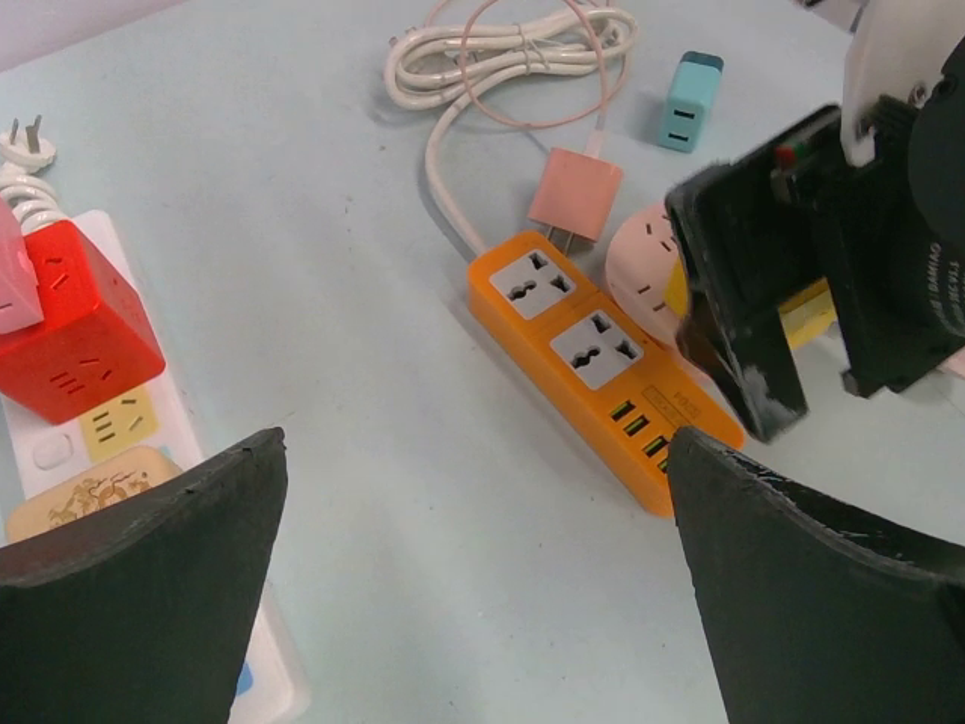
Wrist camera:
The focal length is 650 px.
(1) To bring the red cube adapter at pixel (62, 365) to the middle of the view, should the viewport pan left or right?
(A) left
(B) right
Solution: (A)
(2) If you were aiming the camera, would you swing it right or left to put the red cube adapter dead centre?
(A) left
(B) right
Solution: (A)
